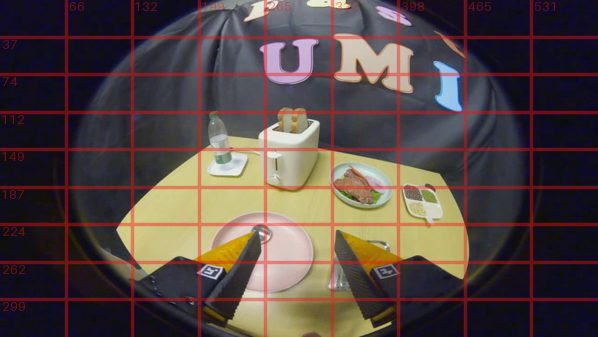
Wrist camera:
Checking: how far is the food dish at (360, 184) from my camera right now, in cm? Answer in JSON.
{"answer_cm": 39.6}
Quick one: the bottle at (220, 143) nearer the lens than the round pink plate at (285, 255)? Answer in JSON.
{"answer": false}
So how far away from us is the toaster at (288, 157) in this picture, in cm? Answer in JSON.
{"answer_cm": 35.7}
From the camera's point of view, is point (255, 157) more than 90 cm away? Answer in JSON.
{"answer": false}
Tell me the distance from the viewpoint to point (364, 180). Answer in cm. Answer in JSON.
{"answer_cm": 42.6}
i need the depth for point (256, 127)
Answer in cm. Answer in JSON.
{"answer_cm": 77.2}
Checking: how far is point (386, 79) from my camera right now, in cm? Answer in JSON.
{"answer_cm": 43.6}
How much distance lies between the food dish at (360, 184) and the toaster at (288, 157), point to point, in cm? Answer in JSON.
{"answer_cm": 21.2}
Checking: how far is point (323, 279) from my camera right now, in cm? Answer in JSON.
{"answer_cm": 22.3}
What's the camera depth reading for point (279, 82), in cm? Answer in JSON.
{"answer_cm": 58.7}
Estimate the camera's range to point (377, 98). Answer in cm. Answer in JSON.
{"answer_cm": 50.9}
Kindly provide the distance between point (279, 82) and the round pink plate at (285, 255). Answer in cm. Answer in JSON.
{"answer_cm": 75.3}
